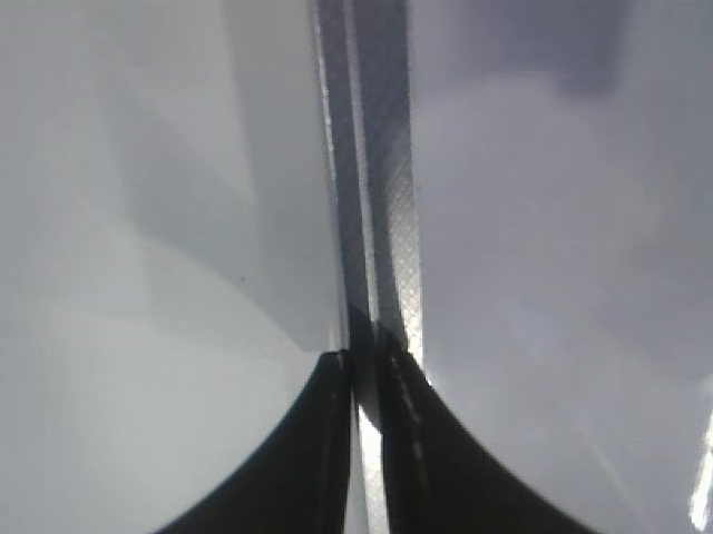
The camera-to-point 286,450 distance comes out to 7.9 cm.
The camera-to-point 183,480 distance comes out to 16.7 cm.
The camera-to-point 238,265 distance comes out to 14.5 cm.
